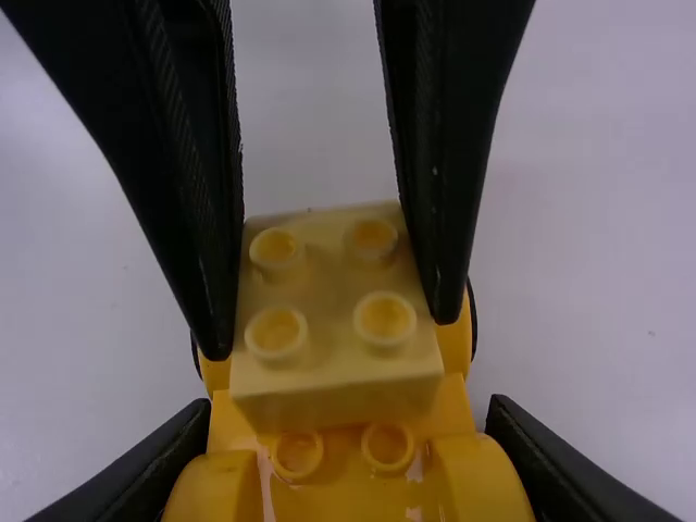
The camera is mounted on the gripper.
I'm about to grab the block near (334, 348). How wide is it?
34 mm
